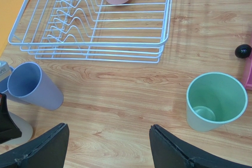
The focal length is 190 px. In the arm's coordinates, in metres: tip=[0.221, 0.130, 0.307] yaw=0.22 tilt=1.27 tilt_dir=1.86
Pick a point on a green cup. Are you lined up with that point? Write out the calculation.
Green cup: pixel (216, 100)
Going straight down, the gripper lands at: (142, 162)
Offset right in the image: about 0.160 m
Offset up in the image: about 0.110 m
Image right, in the arm's axes = (cos(yaw), sin(yaw)) = (cos(0.22), sin(0.22)) = (0.976, 0.218)
Image up, in the arm's axes = (-sin(yaw), cos(yaw)) = (-0.218, 0.976)
Move = offset right * image right + offset up * image up = 0.160 * (0.976, 0.218) + 0.110 * (-0.218, 0.976) = (0.132, 0.142) m
Goal = tip + move = (0.221, 0.130) + (0.132, 0.142) = (0.353, 0.272) m
Length of the move = sqrt(0.132^2 + 0.142^2) = 0.194 m
Lined up (within 0.02 m)? 0.194 >= 0.02, so no
